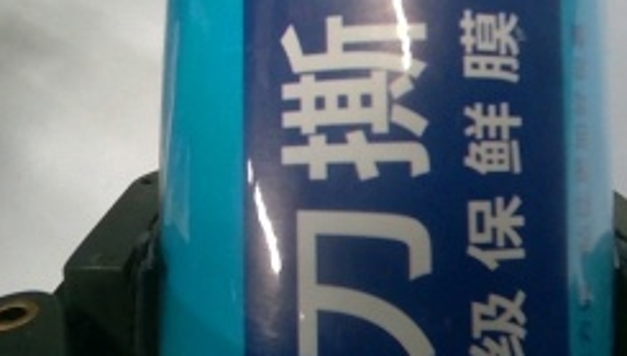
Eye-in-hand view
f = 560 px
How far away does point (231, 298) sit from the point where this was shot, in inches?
about 2.4 inches
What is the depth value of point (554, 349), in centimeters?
about 6.1 centimeters
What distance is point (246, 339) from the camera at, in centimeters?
about 6.1 centimeters
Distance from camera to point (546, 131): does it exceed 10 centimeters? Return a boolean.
false
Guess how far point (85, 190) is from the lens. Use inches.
about 9.7 inches
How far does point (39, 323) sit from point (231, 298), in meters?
about 0.024 meters
